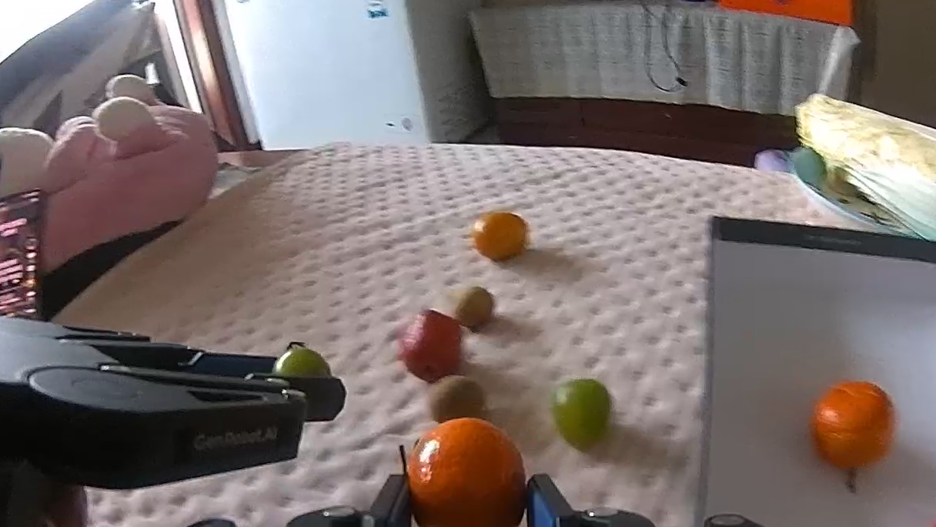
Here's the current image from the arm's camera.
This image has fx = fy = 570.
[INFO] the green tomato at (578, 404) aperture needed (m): 0.025
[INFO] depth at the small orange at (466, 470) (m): 0.136
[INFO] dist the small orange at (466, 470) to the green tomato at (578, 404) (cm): 11.5
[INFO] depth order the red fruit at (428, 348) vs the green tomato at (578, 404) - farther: red fruit
